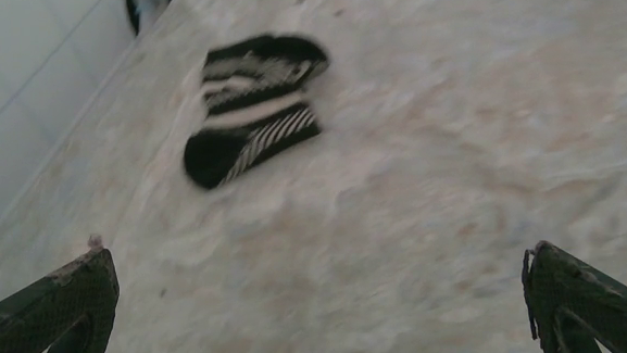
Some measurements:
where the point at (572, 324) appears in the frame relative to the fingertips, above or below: below
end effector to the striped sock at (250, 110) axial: 22 centimeters
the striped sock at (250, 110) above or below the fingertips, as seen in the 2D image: above
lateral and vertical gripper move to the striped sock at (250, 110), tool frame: left 5 centimeters, down 6 centimeters
